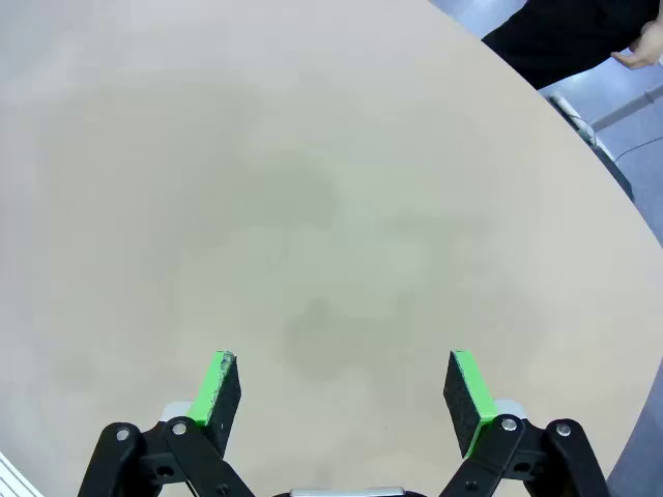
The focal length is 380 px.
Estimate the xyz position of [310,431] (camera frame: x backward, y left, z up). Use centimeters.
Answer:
(-24.7, 1.6, -12.5)

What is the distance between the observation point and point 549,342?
288 millimetres

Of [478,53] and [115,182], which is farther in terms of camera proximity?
[478,53]

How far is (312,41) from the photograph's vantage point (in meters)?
0.284

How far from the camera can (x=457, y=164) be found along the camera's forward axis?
29.1 centimetres

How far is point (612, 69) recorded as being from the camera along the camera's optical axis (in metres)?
1.604

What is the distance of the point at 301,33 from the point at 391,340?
0.858ft

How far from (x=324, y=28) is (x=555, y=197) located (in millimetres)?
261

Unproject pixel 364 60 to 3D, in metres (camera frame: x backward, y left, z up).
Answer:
(-0.289, -0.026, 0.166)

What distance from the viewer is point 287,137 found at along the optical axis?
27.0 cm

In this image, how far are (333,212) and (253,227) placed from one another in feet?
0.189

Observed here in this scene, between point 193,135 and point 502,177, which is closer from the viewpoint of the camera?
point 193,135

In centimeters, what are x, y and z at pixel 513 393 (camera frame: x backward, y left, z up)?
(-27.6, -15.2, -11.6)

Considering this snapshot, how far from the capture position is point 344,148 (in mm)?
276

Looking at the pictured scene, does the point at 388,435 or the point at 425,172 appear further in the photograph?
the point at 425,172

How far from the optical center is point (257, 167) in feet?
0.863

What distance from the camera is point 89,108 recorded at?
24.5 cm

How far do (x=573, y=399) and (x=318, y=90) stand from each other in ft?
1.180

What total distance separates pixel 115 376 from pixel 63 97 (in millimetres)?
234

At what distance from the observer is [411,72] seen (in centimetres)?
29.6

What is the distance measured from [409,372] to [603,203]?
0.274 meters
